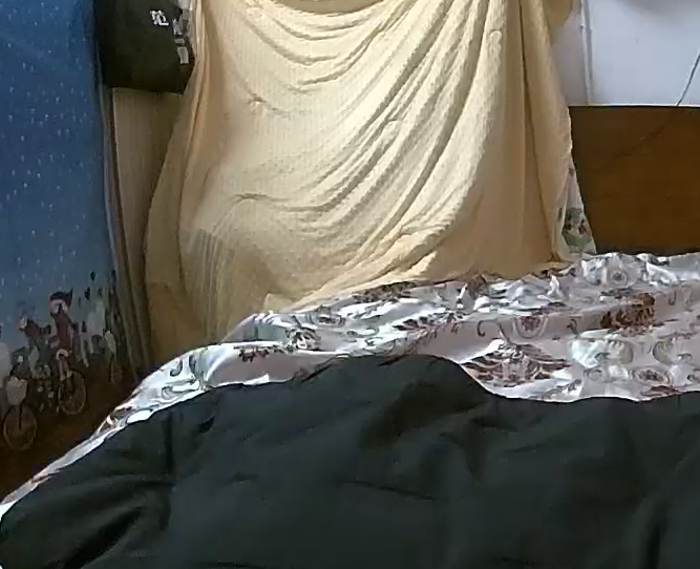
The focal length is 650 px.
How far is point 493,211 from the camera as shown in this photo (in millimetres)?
1783

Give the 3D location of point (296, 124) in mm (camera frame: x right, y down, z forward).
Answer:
(-163, -469, 1851)

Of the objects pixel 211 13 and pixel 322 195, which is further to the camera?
pixel 211 13

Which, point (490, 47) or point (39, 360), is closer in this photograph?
point (39, 360)

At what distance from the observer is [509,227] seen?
183.3cm

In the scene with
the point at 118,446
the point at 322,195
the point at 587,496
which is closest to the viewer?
the point at 587,496

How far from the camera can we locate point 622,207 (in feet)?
6.176

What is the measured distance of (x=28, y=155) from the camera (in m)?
1.275

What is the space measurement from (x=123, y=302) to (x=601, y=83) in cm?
161.7

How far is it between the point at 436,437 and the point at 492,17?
1.731 m

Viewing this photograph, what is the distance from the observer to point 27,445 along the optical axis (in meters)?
1.189

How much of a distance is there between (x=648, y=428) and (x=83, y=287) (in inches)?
52.38

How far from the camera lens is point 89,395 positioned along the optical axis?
1394 mm

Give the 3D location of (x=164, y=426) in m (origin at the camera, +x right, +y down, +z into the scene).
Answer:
(-0.151, 0.107, 0.497)

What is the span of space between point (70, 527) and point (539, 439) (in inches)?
12.37

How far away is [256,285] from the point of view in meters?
1.639

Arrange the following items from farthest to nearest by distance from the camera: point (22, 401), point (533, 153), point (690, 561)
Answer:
point (533, 153), point (22, 401), point (690, 561)

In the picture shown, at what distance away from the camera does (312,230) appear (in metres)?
1.661

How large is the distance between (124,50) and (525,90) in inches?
46.25

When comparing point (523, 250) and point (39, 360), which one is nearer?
point (39, 360)

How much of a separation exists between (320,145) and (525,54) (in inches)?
27.81

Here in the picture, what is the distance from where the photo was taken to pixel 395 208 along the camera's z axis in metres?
1.685

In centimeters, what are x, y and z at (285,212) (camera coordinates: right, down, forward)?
(-16.8, -19.0, 168.4)
